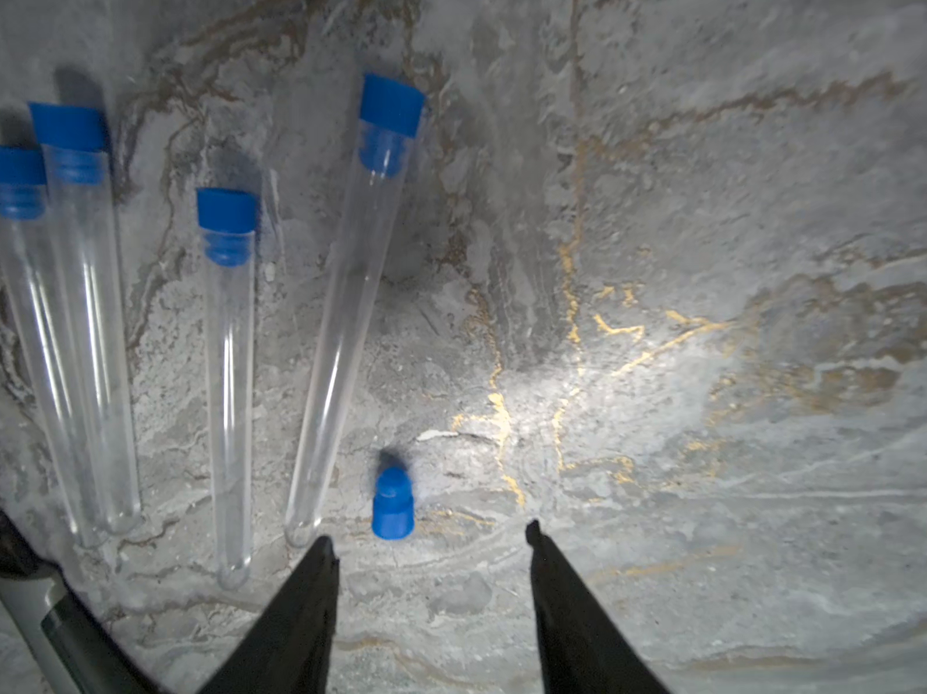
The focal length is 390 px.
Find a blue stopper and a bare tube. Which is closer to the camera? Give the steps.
Blue stopper: at (393, 506), depth ≈ 14.6 cm
Bare tube: at (393, 102), depth ≈ 10.6 cm
Depths: 10.6 < 14.6
Closer to the camera: bare tube
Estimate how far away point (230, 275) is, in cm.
13.6
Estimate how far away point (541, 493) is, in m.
0.14
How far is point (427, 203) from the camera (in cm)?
12.0
